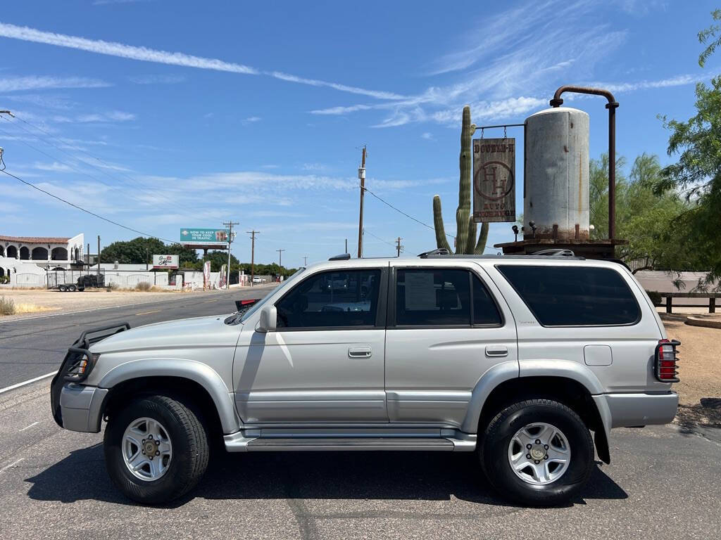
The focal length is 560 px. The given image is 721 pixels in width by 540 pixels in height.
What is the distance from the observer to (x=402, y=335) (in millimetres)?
4277

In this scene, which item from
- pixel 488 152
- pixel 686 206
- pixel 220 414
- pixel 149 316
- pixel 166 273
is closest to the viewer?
pixel 220 414

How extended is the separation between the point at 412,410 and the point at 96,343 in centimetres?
258

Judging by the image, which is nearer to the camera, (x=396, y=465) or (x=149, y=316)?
(x=396, y=465)

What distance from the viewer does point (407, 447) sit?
4.12m

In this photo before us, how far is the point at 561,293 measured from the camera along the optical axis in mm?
4441

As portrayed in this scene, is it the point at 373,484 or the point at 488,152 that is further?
the point at 488,152

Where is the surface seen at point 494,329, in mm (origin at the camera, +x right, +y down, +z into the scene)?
(1021, 453, 4297)

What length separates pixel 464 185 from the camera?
1291 centimetres

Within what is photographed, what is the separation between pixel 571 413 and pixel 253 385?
2382 mm

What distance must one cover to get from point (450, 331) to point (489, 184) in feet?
25.1

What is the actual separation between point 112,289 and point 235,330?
64.3 m

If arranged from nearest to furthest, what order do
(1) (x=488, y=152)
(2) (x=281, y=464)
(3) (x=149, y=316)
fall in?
(2) (x=281, y=464) → (1) (x=488, y=152) → (3) (x=149, y=316)

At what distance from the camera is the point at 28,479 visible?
468cm

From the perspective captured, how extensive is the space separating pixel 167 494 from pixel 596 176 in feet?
81.9

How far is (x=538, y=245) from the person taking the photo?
935cm

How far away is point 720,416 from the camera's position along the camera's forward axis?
6.98m

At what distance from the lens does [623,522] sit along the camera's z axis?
3914mm

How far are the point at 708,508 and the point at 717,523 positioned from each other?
0.26 meters

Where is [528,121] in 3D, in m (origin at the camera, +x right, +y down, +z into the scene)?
(2.95, -2.60, 9.91)

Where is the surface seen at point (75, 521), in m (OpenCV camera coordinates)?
(-1.96, 1.73, 3.89)

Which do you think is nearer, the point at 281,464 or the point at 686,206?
the point at 281,464

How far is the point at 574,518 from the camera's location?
13.2 feet
